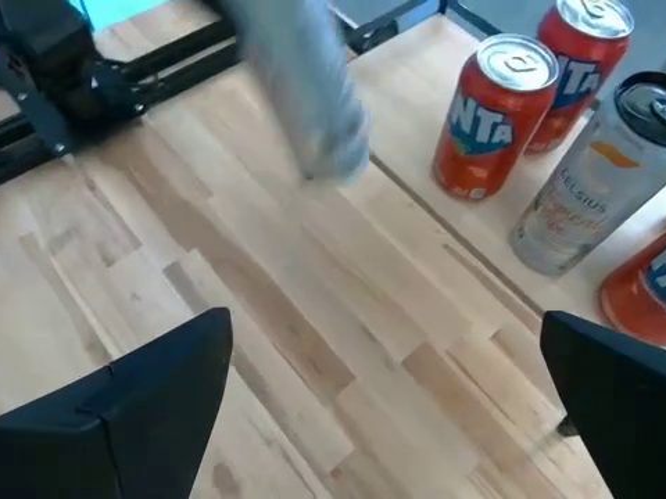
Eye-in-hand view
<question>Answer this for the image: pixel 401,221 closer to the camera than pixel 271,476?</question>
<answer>No</answer>
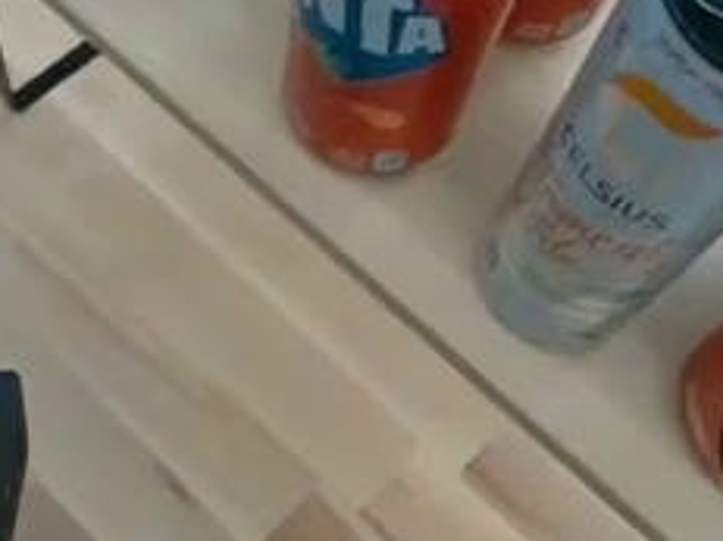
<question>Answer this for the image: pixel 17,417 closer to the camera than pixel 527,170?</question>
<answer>Yes</answer>
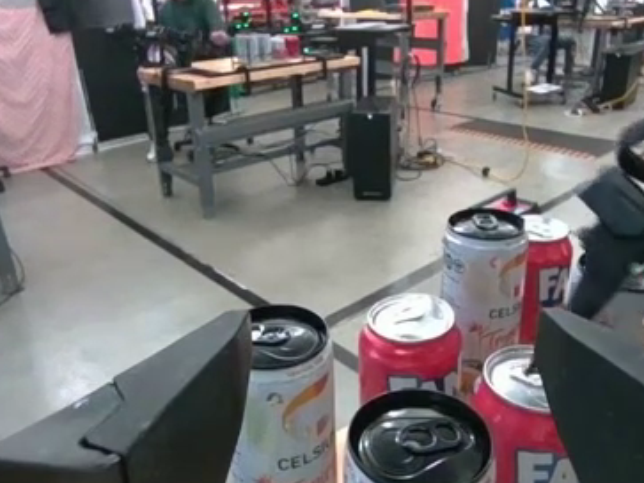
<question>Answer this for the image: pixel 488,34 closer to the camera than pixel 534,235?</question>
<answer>No</answer>
